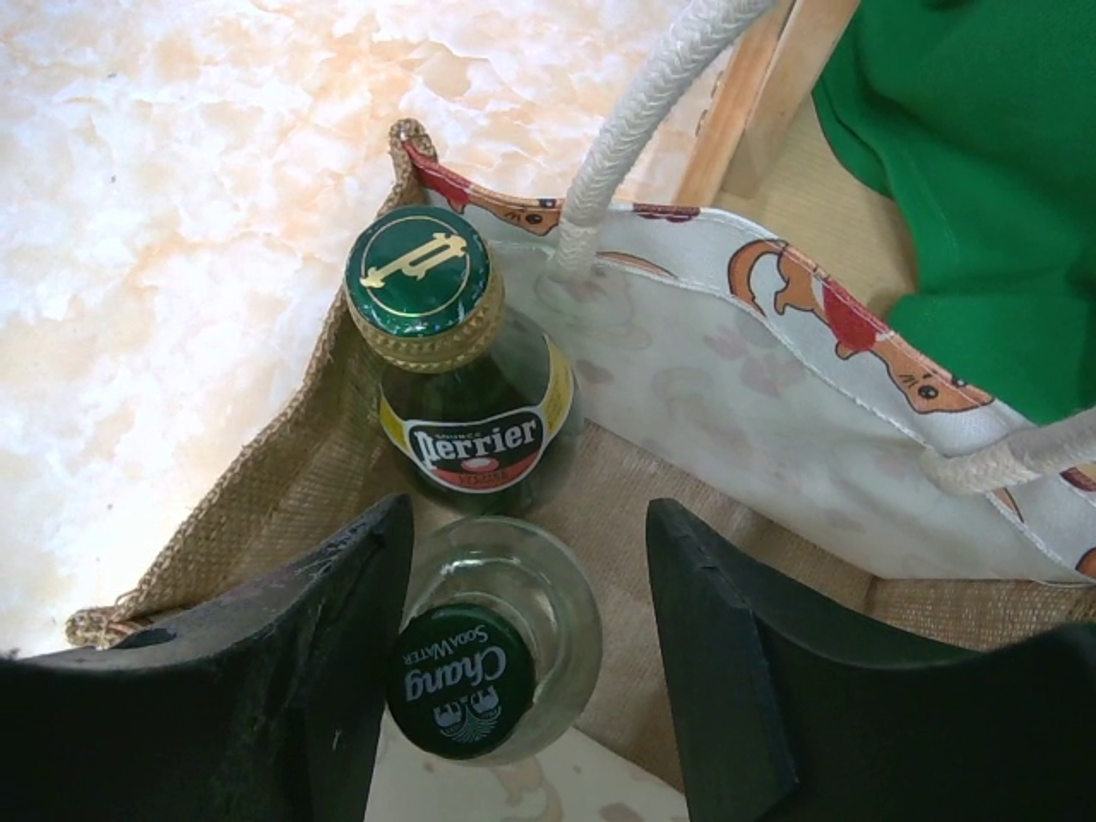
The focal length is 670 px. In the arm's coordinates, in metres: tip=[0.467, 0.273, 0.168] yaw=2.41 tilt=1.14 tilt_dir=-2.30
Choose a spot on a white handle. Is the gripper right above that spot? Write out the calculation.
White handle: at (1030, 454)
Going straight down, the gripper lands at: (533, 522)
Gap right in the image ≈ 0.105 m
Gap up in the image ≈ 0.009 m
Image right, in the arm's axes = (cos(yaw), sin(yaw)) = (cos(2.41), sin(2.41)) = (-0.744, 0.668)
Image up, in the arm's axes = (-sin(yaw), cos(yaw)) = (-0.668, -0.744)
Move = gap right * image right + gap up * image up = 0.105 * (-0.744, 0.668) + 0.009 * (-0.668, -0.744) = (-0.084, 0.063) m
Target = tip + move = (0.467, 0.273) + (-0.084, 0.063) = (0.383, 0.336) m
Length of the move = sqrt((-0.084)^2 + 0.063^2) = 0.105 m
Lined up (within 0.02 m)? 0.105 >= 0.02, so no
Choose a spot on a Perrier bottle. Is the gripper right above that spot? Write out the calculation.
Perrier bottle: at (482, 415)
Going straight down, the gripper lands at: (533, 522)
Gap right in the image ≈ -0.012 m
Gap up in the image ≈ 0.021 m
Image right, in the arm's axes = (cos(yaw), sin(yaw)) = (cos(2.41), sin(2.41)) = (-0.744, 0.668)
Image up, in the arm's axes = (-sin(yaw), cos(yaw)) = (-0.668, -0.744)
Move = gap right * image right + gap up * image up = -0.012 * (-0.744, 0.668) + 0.021 * (-0.668, -0.744) = (-0.005, -0.024) m
Target = tip + move = (0.467, 0.273) + (-0.005, -0.024) = (0.462, 0.249) m
Length of the move = sqrt((-0.005)^2 + (-0.024)^2) = 0.025 m
Lined up (within 0.02 m)? 0.025 >= 0.02, so no
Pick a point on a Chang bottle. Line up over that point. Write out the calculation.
Chang bottle: at (497, 655)
Going straight down, the gripper lands at: (533, 522)
Gap right in the image ≈ -0.005 m
Gap up in the image ≈ -0.029 m
Image right, in the arm's axes = (cos(yaw), sin(yaw)) = (cos(2.41), sin(2.41)) = (-0.744, 0.668)
Image up, in the arm's axes = (-sin(yaw), cos(yaw)) = (-0.668, -0.744)
Move = gap right * image right + gap up * image up = -0.005 * (-0.744, 0.668) + (-0.029) * (-0.668, -0.744) = (0.023, 0.018) m
Target = tip + move = (0.467, 0.273) + (0.023, 0.018) = (0.490, 0.291) m
Length of the move = sqrt(0.023^2 + 0.018^2) = 0.029 m
Lined up before moving (within 0.02 m)? 0.029 >= 0.02, so no
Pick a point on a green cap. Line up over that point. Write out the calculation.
Green cap: at (463, 677)
Going straight down, the gripper lands at: (533, 522)
Gap right in the image ≈ -0.011 m
Gap up in the image ≈ -0.033 m
Image right, in the arm's axes = (cos(yaw), sin(yaw)) = (cos(2.41), sin(2.41)) = (-0.744, 0.668)
Image up, in the arm's axes = (-sin(yaw), cos(yaw)) = (-0.668, -0.744)
Move = gap right * image right + gap up * image up = -0.011 * (-0.744, 0.668) + (-0.033) * (-0.668, -0.744) = (0.030, 0.017) m
Target = tip + move = (0.467, 0.273) + (0.030, 0.017) = (0.497, 0.290) m
Length of the move = sqrt(0.030^2 + 0.017^2) = 0.034 m
Lined up before moving (within 0.02 m)? 0.034 >= 0.02, so no
